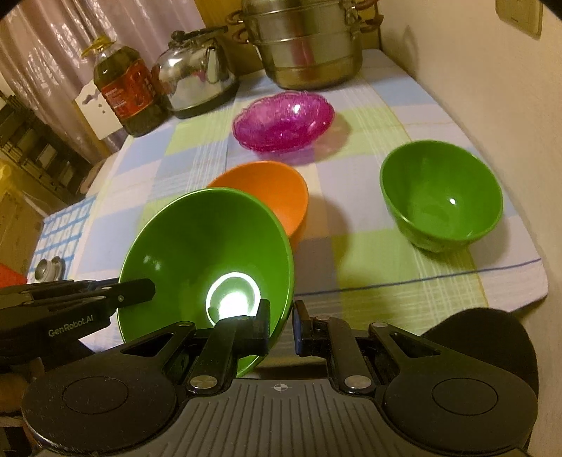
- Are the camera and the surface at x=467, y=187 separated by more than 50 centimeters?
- No.
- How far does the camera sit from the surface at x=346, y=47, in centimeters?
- The surface at x=346, y=47 sits about 45.7 centimeters away.
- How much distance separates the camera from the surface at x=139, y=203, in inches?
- It's about 20.1 inches away.
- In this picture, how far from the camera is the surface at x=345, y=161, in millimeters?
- Its depth is about 408 millimeters.
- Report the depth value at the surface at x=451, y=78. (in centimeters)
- 35.5 centimeters, roughly.
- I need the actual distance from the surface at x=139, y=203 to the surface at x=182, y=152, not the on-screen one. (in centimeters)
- Straight line: 15.9 centimeters.
